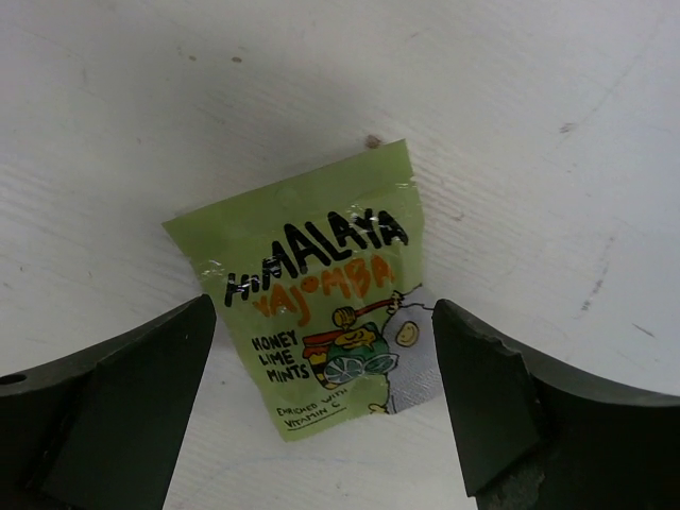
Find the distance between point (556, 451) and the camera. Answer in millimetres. 65 millimetres.
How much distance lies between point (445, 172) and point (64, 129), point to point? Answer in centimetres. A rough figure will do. 14 centimetres.
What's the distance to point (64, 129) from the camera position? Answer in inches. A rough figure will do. 6 inches.
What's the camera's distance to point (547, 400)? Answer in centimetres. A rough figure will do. 7 centimetres.
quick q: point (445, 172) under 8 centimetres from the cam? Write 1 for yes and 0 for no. 0
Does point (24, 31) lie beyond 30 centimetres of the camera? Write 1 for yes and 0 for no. 0
